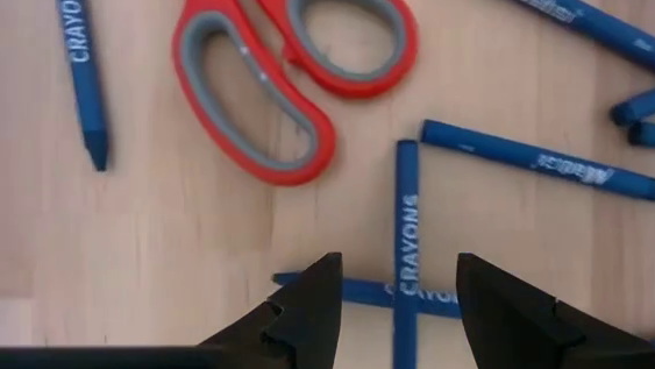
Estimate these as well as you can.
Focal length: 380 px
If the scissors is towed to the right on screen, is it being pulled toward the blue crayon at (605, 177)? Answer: yes
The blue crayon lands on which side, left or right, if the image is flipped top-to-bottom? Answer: right
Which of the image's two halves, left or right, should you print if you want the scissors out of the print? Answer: right
